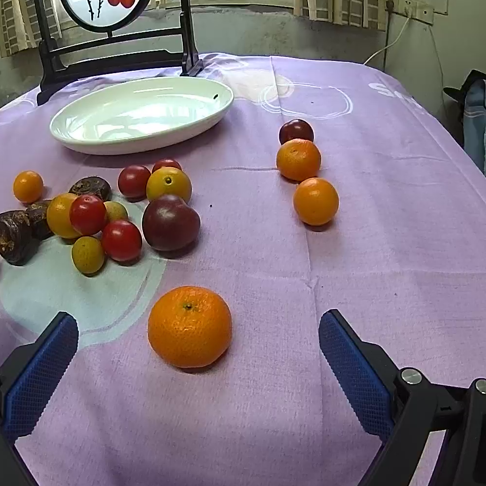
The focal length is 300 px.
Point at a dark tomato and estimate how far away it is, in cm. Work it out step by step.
Location: (88, 210)
Endpoints: (87, 194), (87, 235)
Span in the image = 235 - 194 = 41 px
True span: about 3.0 cm
Distance from the camera = focal length * true span / span in the image = 300 * 3.0 / 41 = 22.0 cm
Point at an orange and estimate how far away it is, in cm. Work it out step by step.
Location: (188, 327)
Endpoints: (147, 327), (231, 327)
Span in the image = 231 - 147 = 84 px
True span: about 4.2 cm
Distance from the camera = focal length * true span / span in the image = 300 * 4.2 / 84 = 15.0 cm
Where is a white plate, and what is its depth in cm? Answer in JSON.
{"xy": [137, 116], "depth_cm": 41.2}
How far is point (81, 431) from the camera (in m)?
0.13
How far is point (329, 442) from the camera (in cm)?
11.2
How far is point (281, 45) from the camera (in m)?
0.98
